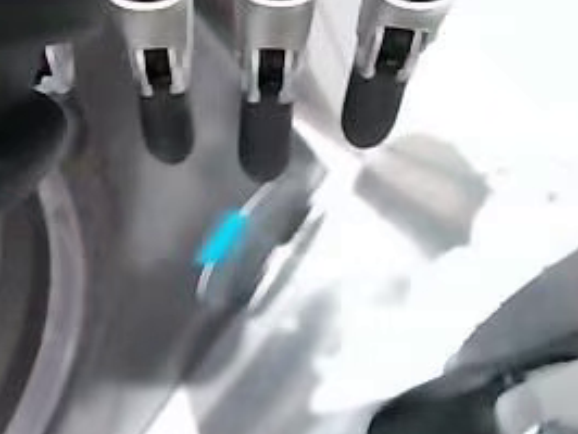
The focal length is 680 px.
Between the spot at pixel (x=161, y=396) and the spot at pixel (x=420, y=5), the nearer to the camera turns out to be the spot at pixel (x=420, y=5).
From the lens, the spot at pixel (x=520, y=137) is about 57.4 centimetres away.
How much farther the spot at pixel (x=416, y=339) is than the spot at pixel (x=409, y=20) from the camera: 41.5 centimetres.
